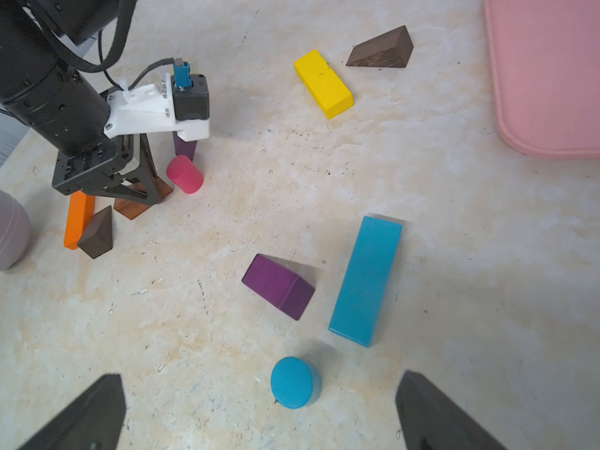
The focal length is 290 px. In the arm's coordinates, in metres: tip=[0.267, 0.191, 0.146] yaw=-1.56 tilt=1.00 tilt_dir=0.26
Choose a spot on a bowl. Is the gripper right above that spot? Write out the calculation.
Bowl: at (9, 231)
Where the gripper would land: (332, 382)
Gap right in the picture ≈ -0.369 m
Gap up in the picture ≈ 0.149 m
Picture right, in the arm's axes = (cos(yaw), sin(yaw)) = (cos(-1.56), sin(-1.56)) = (0.011, -1.000)
Picture up, in the arm's axes = (-sin(yaw), cos(yaw)) = (1.000, 0.011)
Move = gap right · picture right + gap up · picture up = -0.369 · (0.011, -1.000) + 0.149 · (1.000, 0.011) = (0.145, 0.371) m
Target = tip + move = (0.267, 0.191) + (0.145, 0.371) = (0.412, 0.562) m
Distance to move = √(0.145² + 0.371²) = 0.398 m
Lined up (within 0.02 m)? 0.398 ≥ 0.02, so no
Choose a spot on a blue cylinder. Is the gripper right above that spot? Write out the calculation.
Blue cylinder: at (296, 382)
Where the gripper would land: (332, 382)
Gap right in the picture ≈ -0.019 m
Gap up in the picture ≈ -0.001 m
Picture right, in the arm's axes = (cos(yaw), sin(yaw)) = (cos(-1.56), sin(-1.56)) = (0.011, -1.000)
Picture up, in the arm's axes = (-sin(yaw), cos(yaw)) = (1.000, 0.011)
Move = gap right · picture right + gap up · picture up = -0.019 · (0.011, -1.000) + (-0.001) · (1.000, 0.011) = (-0.001, 0.019) m
Target = tip + move = (0.267, 0.191) + (-0.001, 0.019) = (0.266, 0.210) m
Distance to move = √((-0.001)² + 0.019²) = 0.019 m
Lined up (within 0.02 m)? 0.019 < 0.02, so yes
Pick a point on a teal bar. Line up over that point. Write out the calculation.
Teal bar: at (365, 280)
Where the gripper would land: (332, 382)
Gap right in the picture ≈ 0.033 m
Gap up in the picture ≈ 0.062 m
Picture right, in the arm's axes = (cos(yaw), sin(yaw)) = (cos(-1.56), sin(-1.56)) = (0.011, -1.000)
Picture up, in the arm's axes = (-sin(yaw), cos(yaw)) = (1.000, 0.011)
Move = gap right · picture right + gap up · picture up = 0.033 · (0.011, -1.000) + 0.062 · (1.000, 0.011) = (0.062, -0.032) m
Target = tip + move = (0.267, 0.191) + (0.062, -0.032) = (0.329, 0.159) m
Distance to move = √(0.062² + (-0.032)²) = 0.070 m
Already lined up (within 0.02 m)? 0.070 ≥ 0.02, so no
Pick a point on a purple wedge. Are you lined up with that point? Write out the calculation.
Purple wedge: at (277, 285)
Where the gripper would land: (332, 382)
Gap right in the picture ≈ -0.034 m
Gap up in the picture ≈ 0.062 m
Picture right, in the arm's axes = (cos(yaw), sin(yaw)) = (cos(-1.56), sin(-1.56)) = (0.011, -1.000)
Picture up, in the arm's axes = (-sin(yaw), cos(yaw)) = (1.000, 0.011)
Move = gap right · picture right + gap up · picture up = -0.034 · (0.011, -1.000) + 0.062 · (1.000, 0.011) = (0.062, 0.035) m
Target = tip + move = (0.267, 0.191) + (0.062, 0.035) = (0.329, 0.226) m
Distance to move = √(0.062² + 0.035²) = 0.071 m
Lined up (within 0.02 m)? 0.071 ≥ 0.02, so no
